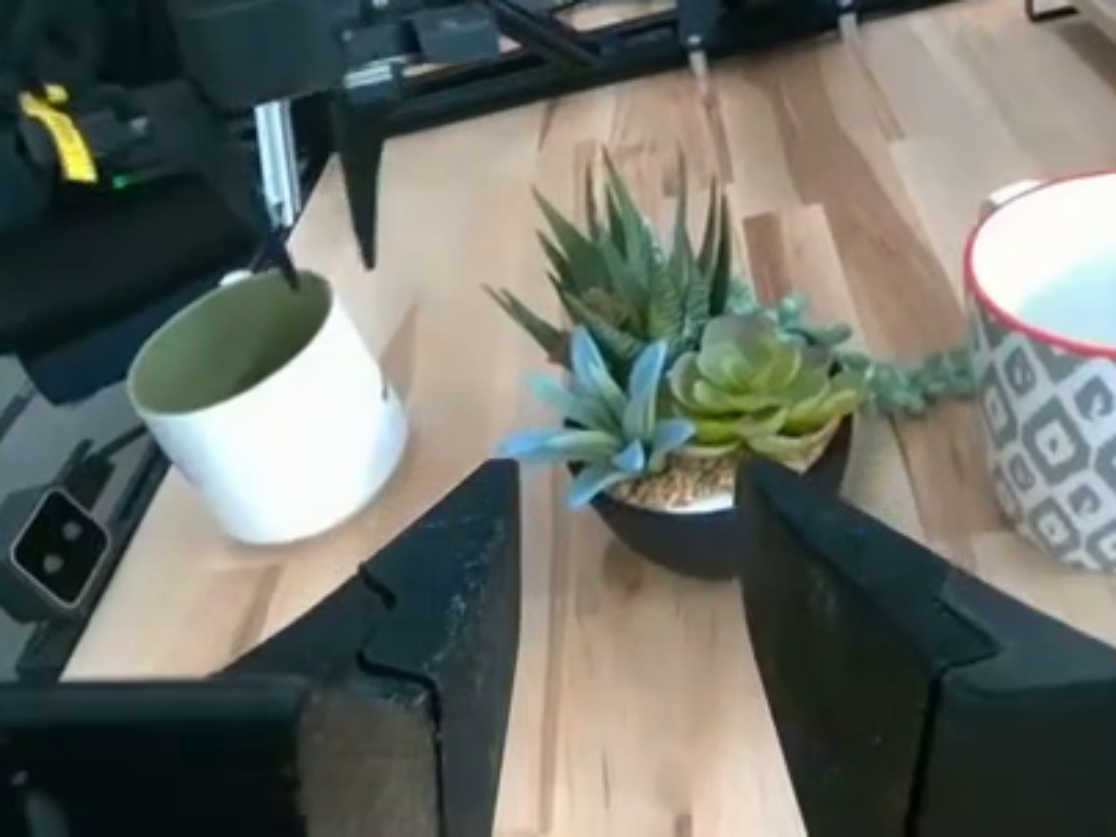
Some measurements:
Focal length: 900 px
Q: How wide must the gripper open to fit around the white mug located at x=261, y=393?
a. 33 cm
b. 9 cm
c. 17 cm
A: b.
